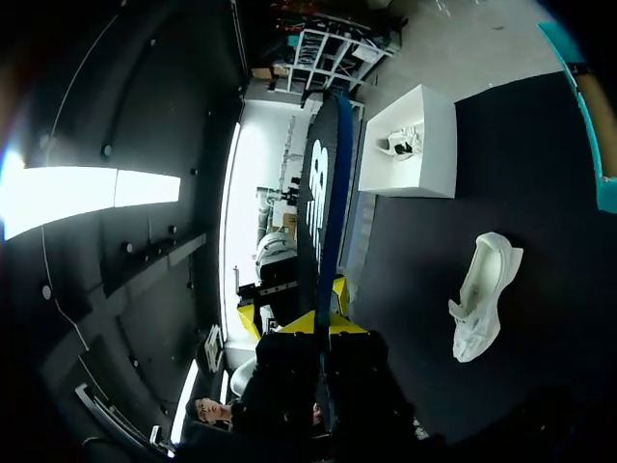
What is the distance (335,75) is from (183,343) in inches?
265.33

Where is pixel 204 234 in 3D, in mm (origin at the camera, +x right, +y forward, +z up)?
(-2853, 4305, 60)

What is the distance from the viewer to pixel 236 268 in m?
2.036

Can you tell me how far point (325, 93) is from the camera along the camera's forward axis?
2.964 metres

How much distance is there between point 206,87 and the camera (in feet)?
9.837

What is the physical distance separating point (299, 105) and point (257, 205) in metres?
3.777

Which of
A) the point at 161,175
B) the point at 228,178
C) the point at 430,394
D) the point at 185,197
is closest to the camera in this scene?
the point at 430,394

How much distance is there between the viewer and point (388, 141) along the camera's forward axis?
649 millimetres

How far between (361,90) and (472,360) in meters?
4.370

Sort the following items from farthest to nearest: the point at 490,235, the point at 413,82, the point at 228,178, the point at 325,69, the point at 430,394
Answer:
the point at 228,178 > the point at 325,69 > the point at 413,82 > the point at 430,394 > the point at 490,235

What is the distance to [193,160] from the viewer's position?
3.637 metres

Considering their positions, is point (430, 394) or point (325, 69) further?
point (325, 69)

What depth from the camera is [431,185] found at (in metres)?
0.431

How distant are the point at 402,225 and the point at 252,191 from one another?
434.0cm

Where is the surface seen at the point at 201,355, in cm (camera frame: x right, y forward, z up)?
(-274.1, 340.7, -267.3)

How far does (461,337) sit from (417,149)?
54.9cm

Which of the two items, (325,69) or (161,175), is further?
(325,69)

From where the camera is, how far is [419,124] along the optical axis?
52.3 centimetres

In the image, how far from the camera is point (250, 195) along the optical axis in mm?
4460

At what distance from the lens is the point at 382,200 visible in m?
0.867

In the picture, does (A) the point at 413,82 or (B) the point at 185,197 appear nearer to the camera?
(A) the point at 413,82

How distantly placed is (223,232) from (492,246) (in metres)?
5.018

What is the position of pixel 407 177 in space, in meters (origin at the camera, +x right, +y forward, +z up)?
(0.313, 0.684, 0.224)
